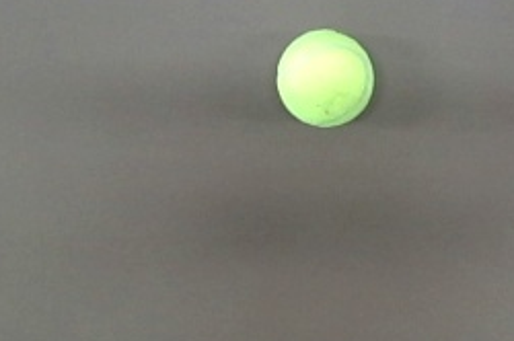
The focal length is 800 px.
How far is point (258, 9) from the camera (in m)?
0.564
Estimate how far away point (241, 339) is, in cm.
62.5
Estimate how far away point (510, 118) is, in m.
0.581
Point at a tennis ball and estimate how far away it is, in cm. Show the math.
Position in the image: (327, 77)
Opposite edges: (325, 29), (325, 126)
Apparent size = 126 - 29 = 97 px
Physical size ≈ 6.4 cm
Distance = focal length · physical size / apparent size = 800 · 6.4 / 97 = 52.8 cm
